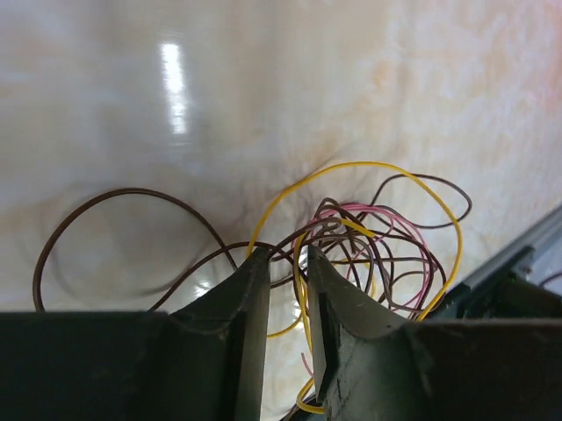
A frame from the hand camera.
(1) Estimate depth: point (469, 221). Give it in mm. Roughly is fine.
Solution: 312
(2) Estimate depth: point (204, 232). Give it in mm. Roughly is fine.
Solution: 137
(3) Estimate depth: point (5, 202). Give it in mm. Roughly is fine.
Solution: 93
